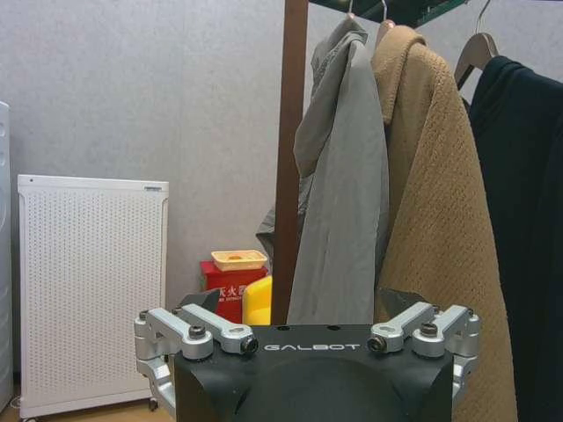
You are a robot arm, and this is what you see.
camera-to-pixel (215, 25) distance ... 1.90 metres
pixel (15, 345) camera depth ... 1.64 metres
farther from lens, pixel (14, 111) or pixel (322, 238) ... pixel (14, 111)
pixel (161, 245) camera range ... 1.57 metres
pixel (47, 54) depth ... 1.62 metres
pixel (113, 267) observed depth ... 1.51 metres
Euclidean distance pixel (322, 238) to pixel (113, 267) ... 1.37 metres
